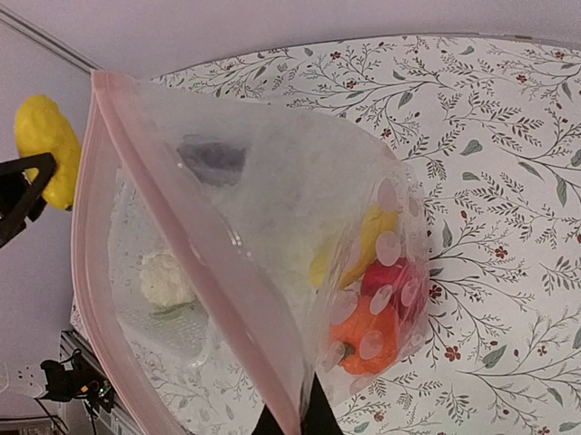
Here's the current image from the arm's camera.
[request] Let me know the depth of the point at 470,248.
1. 18 inches
2. 12 inches
3. 26 inches
[reply] 2. 12 inches
[request] The point at 307,14 closer than 9 inches to the lens?
1. No
2. Yes
[reply] 1. No
[request] Please report the distance between the lens and the point at 405,14.
1. 16 inches
2. 33 inches
3. 7 inches
4. 70 inches
[reply] 1. 16 inches
[request] Which is nearer to the camera, would you say: the point at 182,400 or the point at 59,418?
1. the point at 182,400
2. the point at 59,418
[reply] 1. the point at 182,400
[request] Which one is farther, camera-wise: the point at 182,58 or the point at 353,84?
1. the point at 182,58
2. the point at 353,84
[reply] 1. the point at 182,58
[request] How far from the point at 182,400 is the point at 470,248?
1. 12 inches
2. 19 inches
[reply] 2. 19 inches
